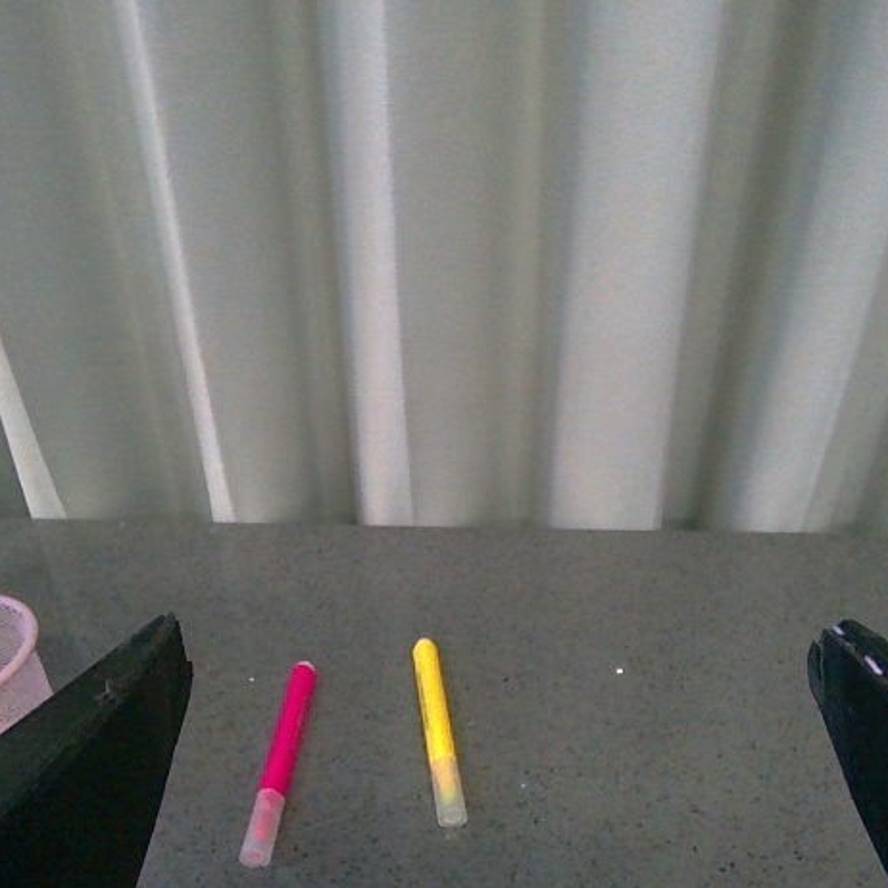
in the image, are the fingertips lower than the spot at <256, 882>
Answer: No.
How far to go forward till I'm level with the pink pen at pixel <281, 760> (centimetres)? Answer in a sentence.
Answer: Looking down the gripper's axis, the fingertips are behind the pink pen at pixel <281, 760> by 21.2 centimetres.
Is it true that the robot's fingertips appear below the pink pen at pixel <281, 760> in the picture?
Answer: No.
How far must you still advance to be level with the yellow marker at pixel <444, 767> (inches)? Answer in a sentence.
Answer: Looking down the gripper's axis, the fingertips are behind the yellow marker at pixel <444, 767> by 8.2 inches.
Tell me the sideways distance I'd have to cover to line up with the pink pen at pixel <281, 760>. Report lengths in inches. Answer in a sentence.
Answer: Centering the tool tip on the pink pen at pixel <281, 760> calls for a sideways translation of 3.5 inches left.
